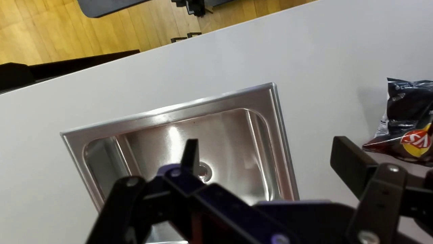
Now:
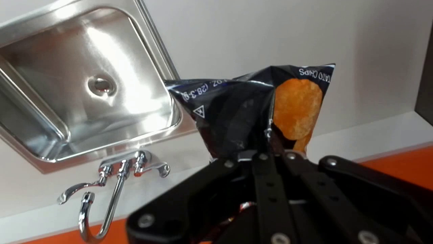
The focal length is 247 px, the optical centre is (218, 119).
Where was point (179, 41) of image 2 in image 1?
[305, 147]
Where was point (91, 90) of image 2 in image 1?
hidden
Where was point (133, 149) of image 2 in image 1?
out of view
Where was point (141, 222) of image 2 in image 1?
on the gripper
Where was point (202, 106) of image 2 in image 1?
moved
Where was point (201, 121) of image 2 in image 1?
moved
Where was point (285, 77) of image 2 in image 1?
moved
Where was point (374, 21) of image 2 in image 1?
out of view
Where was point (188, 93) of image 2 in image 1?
moved
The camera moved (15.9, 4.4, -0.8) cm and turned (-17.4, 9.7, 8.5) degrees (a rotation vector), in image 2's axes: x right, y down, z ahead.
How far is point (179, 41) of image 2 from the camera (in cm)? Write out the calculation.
In image 1: (305, 147)
Lens distortion: small
Corrected for the turn = (305, 147) rotated by (17.4, -9.7, -8.5) degrees = (259, 62)
Parallax in x = 259 − 179 = 80 px
Pixels from centre = 259 − 218 = 41 px
Depth = (focal length × move right − pixels from centre × move ahead) / parallax = (247 × 15.9 − 41 × (-0.8)) / 80 = (3927.3 − (-32.8)) / 80 = 3960.1 / 80 = 49.5 cm
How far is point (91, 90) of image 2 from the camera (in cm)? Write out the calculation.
In image 1: hidden, so can't triangulate
Depth ≈ 66.2 cm
